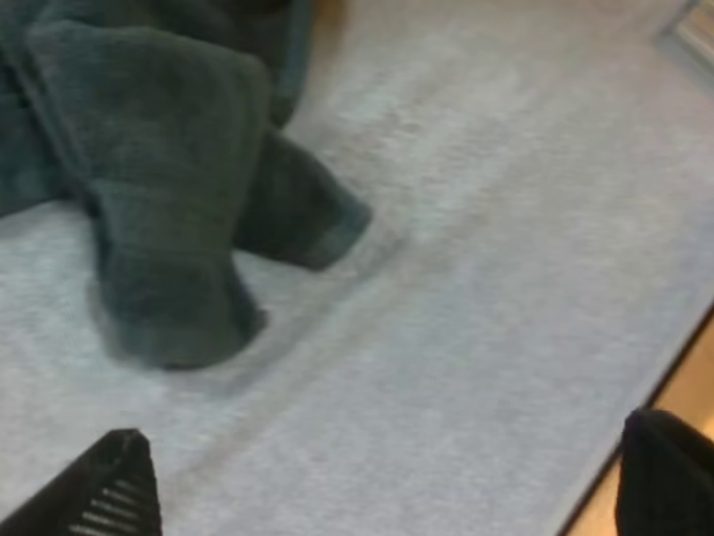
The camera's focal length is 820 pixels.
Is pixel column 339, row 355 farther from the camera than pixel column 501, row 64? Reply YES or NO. NO
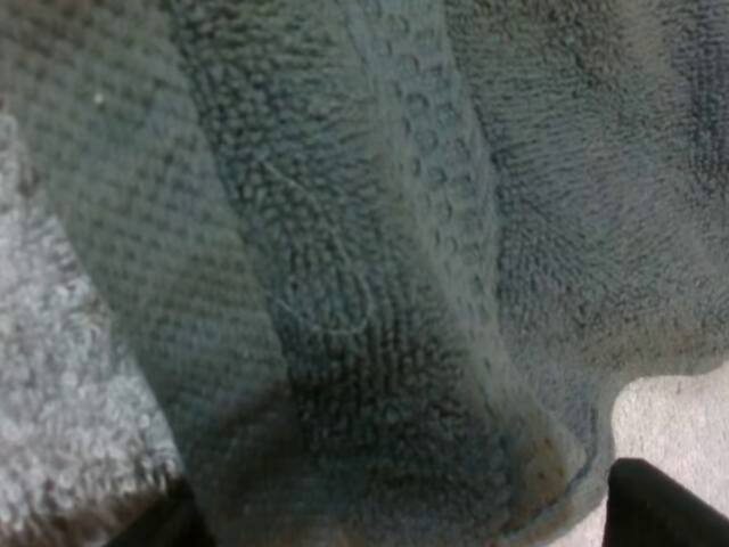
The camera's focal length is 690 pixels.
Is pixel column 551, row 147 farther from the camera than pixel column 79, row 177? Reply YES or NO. YES
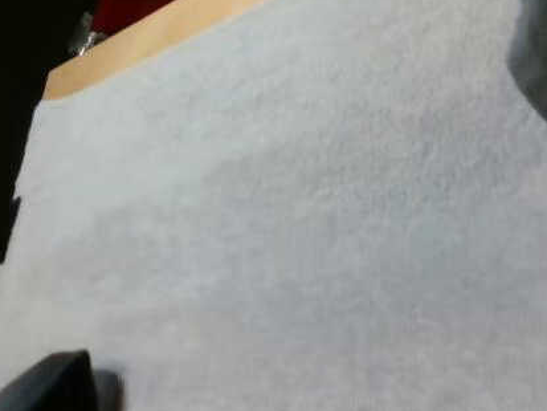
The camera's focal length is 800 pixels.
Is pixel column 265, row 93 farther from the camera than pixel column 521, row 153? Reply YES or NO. YES
